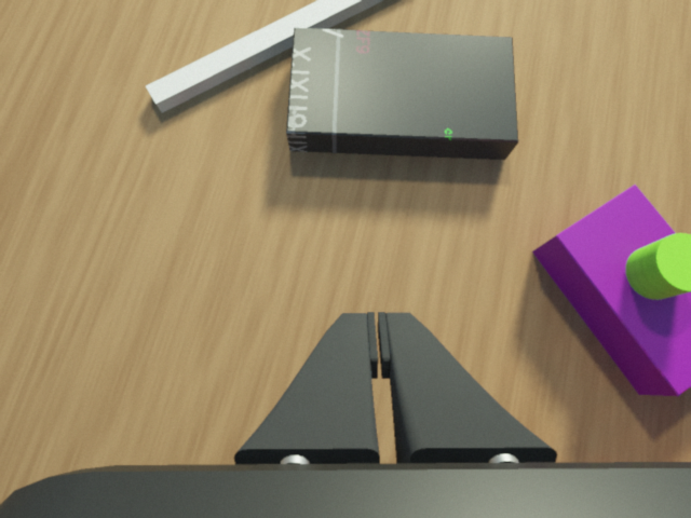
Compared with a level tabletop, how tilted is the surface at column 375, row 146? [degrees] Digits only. 90
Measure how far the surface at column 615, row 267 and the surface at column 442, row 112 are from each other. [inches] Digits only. 3.8
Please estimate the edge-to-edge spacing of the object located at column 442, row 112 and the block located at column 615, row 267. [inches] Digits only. 1.7
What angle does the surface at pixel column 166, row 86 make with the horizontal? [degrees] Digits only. 0
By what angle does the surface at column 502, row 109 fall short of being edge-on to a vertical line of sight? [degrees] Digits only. 90
